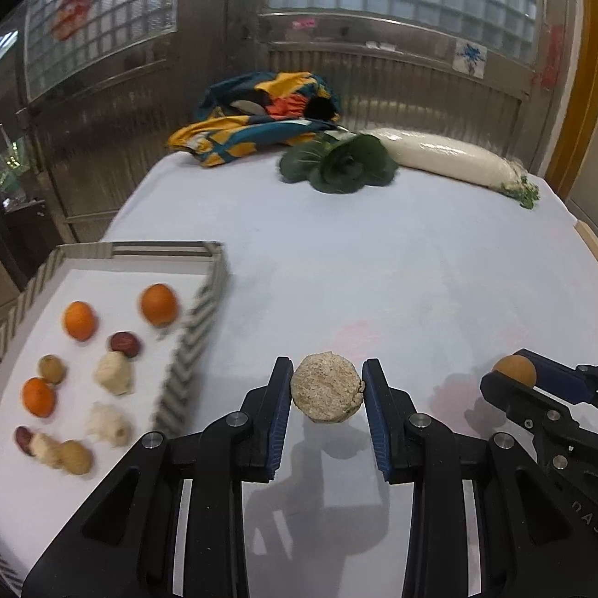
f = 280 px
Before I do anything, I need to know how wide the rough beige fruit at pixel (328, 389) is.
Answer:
2.9 cm.
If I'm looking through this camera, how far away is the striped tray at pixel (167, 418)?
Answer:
12.9 cm.
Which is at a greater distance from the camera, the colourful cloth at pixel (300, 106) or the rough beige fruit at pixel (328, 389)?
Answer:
The colourful cloth.
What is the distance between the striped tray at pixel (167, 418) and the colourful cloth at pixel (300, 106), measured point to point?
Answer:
53.5 cm.
